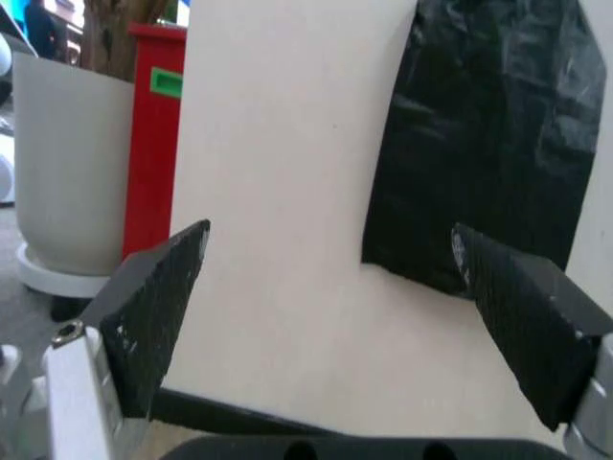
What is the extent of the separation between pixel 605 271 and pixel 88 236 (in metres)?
1.041

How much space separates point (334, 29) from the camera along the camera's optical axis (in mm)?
490

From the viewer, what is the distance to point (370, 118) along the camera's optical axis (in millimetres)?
502

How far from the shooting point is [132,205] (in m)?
0.647

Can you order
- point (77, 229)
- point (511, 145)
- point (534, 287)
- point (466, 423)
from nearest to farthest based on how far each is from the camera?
point (534, 287) → point (511, 145) → point (466, 423) → point (77, 229)

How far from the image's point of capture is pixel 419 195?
49.0cm

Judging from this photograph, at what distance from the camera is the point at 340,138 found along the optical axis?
1.670 ft

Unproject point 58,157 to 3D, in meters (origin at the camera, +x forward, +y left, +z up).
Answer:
(0.677, 0.544, 0.123)

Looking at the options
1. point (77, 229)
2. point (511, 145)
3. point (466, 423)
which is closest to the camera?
point (511, 145)

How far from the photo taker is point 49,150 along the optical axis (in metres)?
0.675

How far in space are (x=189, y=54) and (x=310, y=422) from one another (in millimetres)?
534

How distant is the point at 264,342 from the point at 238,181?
0.730ft

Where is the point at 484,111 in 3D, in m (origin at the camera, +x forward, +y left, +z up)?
(0.459, -0.270, 0.135)

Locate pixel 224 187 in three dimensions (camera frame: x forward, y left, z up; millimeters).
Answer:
(530, 136, 57)

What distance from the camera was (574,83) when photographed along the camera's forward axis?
44.5cm

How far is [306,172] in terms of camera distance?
0.519m

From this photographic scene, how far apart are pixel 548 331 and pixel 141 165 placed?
2.279 ft

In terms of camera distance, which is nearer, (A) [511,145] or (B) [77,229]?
(A) [511,145]

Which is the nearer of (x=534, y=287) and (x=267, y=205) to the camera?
(x=534, y=287)

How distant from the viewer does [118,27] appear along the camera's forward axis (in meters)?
0.762

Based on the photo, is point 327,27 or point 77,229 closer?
point 327,27

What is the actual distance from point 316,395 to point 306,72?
0.428m

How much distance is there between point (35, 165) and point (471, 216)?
89.8 cm
